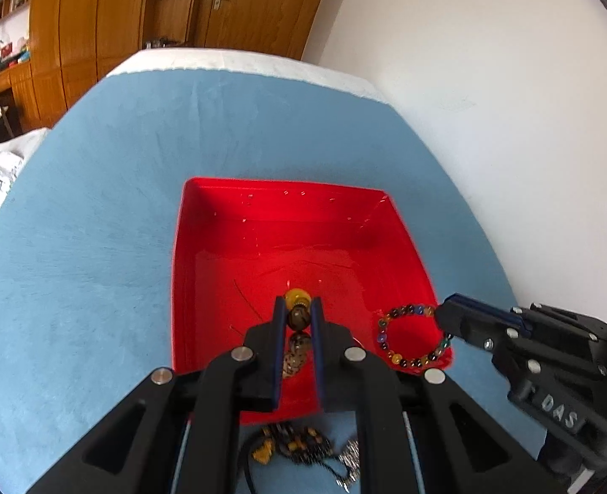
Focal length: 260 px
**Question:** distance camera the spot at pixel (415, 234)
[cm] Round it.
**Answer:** Roughly 39 cm from the viewpoint.

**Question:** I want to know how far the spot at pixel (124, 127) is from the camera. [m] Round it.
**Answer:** Approximately 0.34 m.

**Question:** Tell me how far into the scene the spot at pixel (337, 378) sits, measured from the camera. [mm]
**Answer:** Close to 71 mm.

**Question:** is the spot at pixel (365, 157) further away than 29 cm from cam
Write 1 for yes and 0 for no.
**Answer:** 1

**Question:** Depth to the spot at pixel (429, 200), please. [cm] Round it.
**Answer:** It's about 47 cm away.

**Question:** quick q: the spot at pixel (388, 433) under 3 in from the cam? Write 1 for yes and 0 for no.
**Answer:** 1

